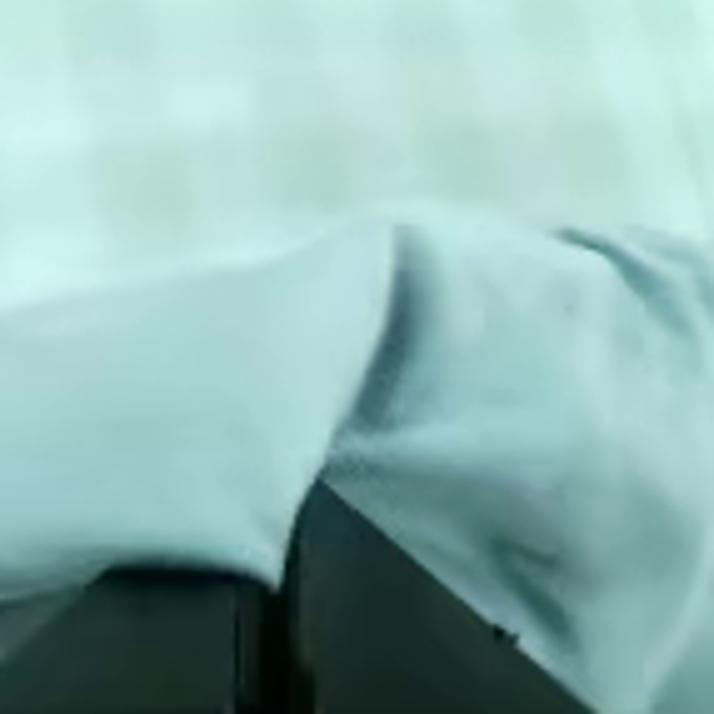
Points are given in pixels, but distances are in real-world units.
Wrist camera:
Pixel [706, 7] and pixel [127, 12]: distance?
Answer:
33.9 cm
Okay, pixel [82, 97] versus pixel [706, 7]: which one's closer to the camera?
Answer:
Pixel [82, 97]
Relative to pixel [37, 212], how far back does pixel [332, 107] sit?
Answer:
8.0 cm
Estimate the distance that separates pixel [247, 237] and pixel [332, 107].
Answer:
8.3 cm
